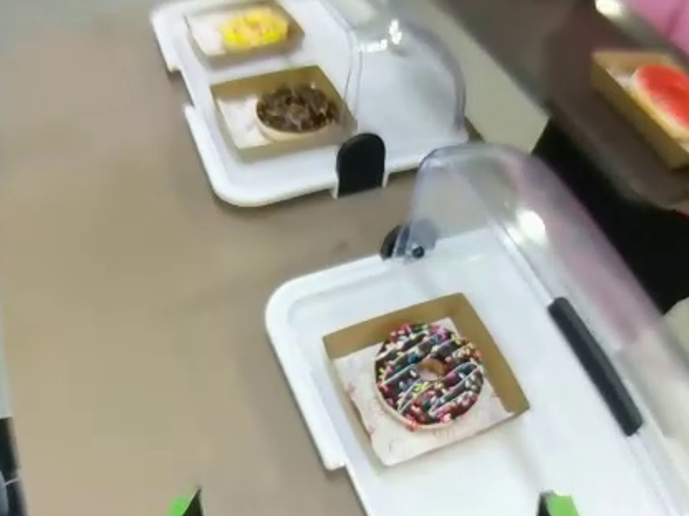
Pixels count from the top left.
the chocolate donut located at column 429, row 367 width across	0.092 m.
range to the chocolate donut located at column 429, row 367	0.508 m.
